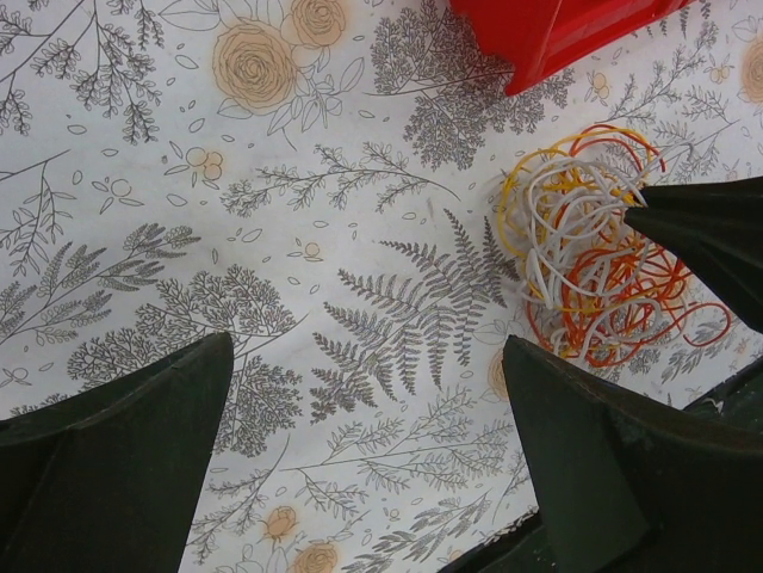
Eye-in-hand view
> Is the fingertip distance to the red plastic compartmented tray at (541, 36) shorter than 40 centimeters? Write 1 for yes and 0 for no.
1
